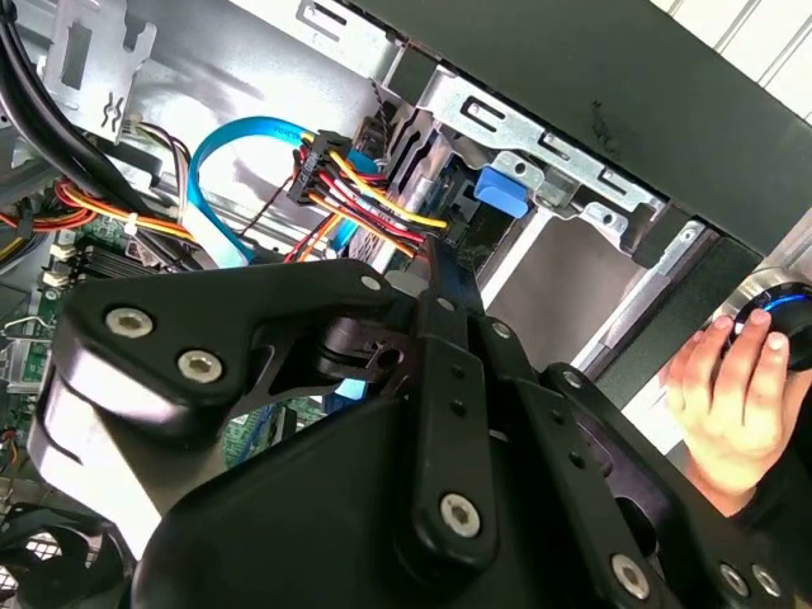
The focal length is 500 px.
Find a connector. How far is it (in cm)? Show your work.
Location: (327, 142)
Edges: (302, 205), (337, 135)
Size in the image = sqrt((337 - 302)^2 + (205 - 135)^2) = 78 px
Real size ≈ 2.5 cm
Distance from the camera = focal length * real size / size in the image = 500 * 2.5 / 78 = 16.0 cm
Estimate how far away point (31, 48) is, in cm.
25.0
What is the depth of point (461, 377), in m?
0.092
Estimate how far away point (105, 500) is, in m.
0.070
